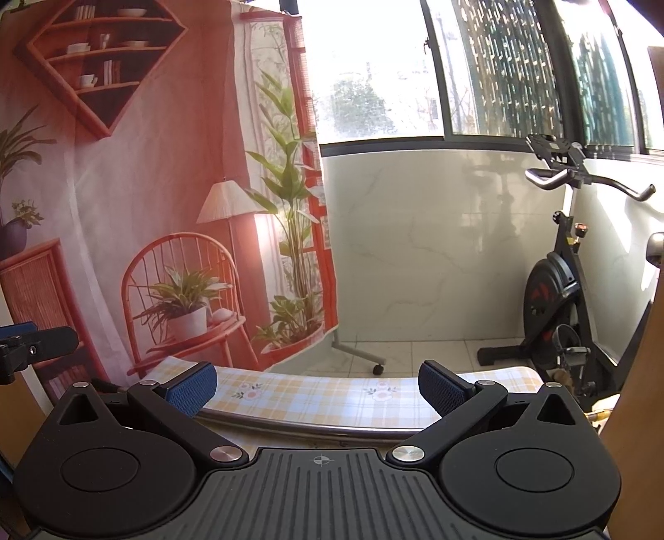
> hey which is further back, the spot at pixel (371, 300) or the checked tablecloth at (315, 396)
The spot at pixel (371, 300)
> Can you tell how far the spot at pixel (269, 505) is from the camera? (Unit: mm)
44 millimetres
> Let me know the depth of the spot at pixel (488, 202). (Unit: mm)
1295 millimetres
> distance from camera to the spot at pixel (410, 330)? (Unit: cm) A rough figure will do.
159 centimetres
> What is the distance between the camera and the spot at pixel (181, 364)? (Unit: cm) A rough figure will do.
77 centimetres
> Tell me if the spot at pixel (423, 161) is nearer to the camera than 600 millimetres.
No
